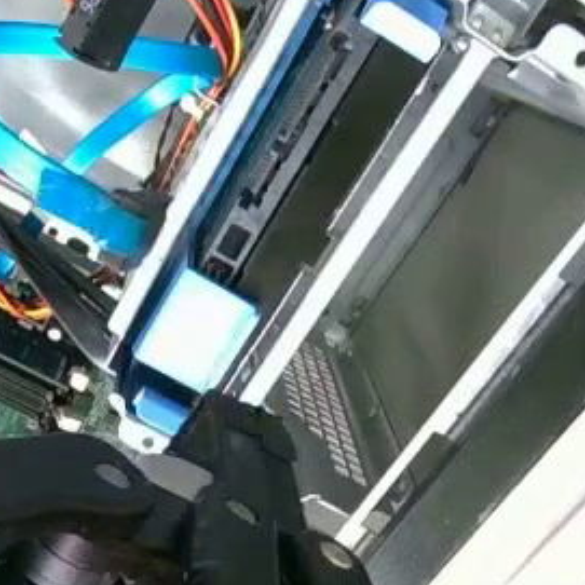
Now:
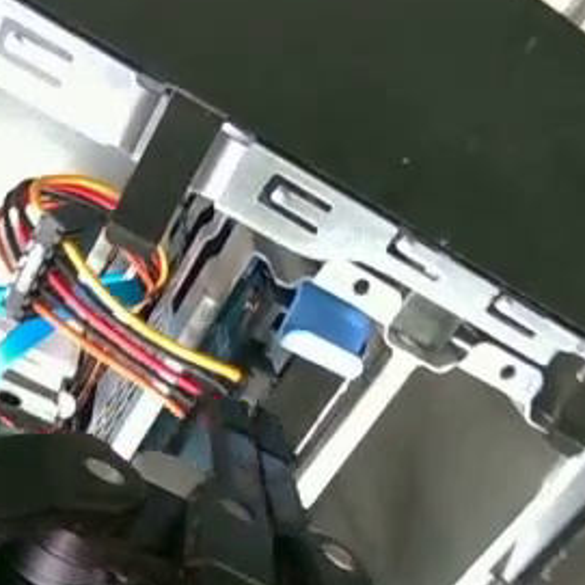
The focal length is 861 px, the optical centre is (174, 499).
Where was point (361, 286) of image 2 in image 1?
out of view
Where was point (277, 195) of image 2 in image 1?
out of view
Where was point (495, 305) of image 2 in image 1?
out of view
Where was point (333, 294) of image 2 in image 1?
out of view
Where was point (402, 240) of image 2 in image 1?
out of view
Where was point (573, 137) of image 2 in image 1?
out of view
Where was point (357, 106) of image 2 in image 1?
out of view
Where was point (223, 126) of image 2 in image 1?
out of view
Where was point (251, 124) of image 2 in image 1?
out of view
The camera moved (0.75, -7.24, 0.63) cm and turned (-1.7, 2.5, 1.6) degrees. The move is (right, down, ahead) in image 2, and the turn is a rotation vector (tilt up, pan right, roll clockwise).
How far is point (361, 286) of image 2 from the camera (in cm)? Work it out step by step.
Match in image 1: out of view, so can't triangulate
Estimated depth ≈ 15.8 cm
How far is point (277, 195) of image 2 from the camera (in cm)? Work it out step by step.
Match in image 1: out of view, so can't triangulate
Estimated depth ≈ 13.9 cm
